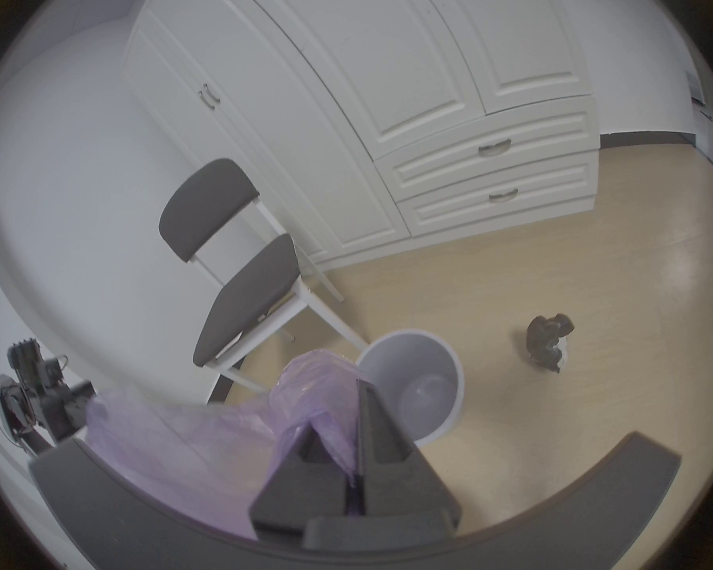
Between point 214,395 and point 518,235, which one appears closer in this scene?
point 518,235

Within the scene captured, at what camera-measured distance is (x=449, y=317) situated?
63.5 centimetres

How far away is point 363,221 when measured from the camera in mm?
873

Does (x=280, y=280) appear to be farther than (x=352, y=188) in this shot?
No

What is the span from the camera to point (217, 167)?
52.3 centimetres

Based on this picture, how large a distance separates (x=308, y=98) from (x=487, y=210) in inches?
29.51

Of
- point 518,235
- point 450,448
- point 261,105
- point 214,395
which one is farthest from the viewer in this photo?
point 214,395

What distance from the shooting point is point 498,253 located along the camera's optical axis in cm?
66.7

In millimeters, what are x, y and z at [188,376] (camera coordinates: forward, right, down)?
(825, -882, 490)

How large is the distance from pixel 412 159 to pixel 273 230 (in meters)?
0.785

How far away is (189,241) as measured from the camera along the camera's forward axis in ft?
1.909

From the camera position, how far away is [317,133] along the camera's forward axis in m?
0.602

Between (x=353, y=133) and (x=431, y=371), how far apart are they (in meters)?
0.769

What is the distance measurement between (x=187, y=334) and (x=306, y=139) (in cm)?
109.8

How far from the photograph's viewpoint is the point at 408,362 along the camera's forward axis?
0.486 m

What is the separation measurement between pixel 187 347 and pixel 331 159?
1146 mm

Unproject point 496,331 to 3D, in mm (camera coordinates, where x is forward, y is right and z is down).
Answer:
(518, 405, 135)

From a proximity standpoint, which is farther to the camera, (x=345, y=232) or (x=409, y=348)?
(x=345, y=232)

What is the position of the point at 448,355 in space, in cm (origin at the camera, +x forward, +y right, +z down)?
(34.6, 16.9, 12.9)

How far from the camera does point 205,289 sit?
3.245ft

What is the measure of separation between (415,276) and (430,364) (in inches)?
16.78

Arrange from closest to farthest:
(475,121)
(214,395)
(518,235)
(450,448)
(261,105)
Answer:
1. (450,448)
2. (475,121)
3. (261,105)
4. (518,235)
5. (214,395)

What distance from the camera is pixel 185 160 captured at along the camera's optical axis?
0.854 metres
